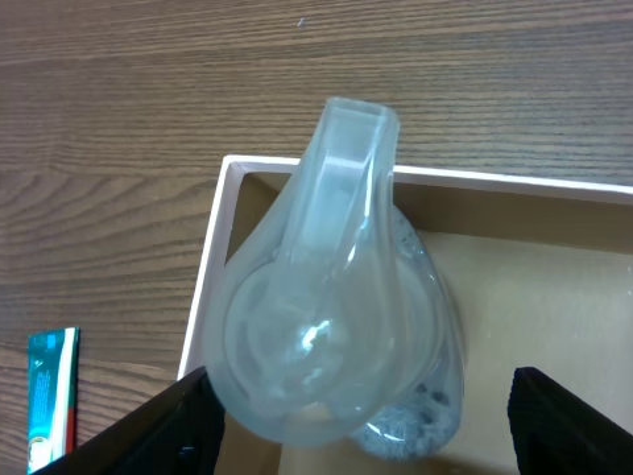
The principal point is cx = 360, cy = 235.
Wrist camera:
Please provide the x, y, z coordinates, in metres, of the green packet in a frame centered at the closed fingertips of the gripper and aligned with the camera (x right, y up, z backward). (-0.195, -0.038, -0.173)
